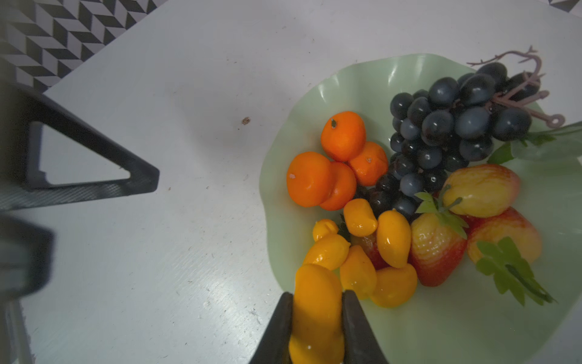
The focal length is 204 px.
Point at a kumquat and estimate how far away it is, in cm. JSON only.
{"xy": [317, 318], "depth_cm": 7.7}
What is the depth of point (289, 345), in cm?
7.7
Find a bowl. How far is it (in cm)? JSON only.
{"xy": [377, 79], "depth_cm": 18.5}
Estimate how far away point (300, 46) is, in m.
0.28
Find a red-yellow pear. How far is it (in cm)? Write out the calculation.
Position in the image: (481, 189)
Edges: (481, 165), (481, 217)
Size in the image = 217 - 165 = 52 px
Real size: about 3.1 cm
Depth = focal length * real size / size in the image = 204 * 3.1 / 52 = 12.2 cm
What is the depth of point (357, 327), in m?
0.07
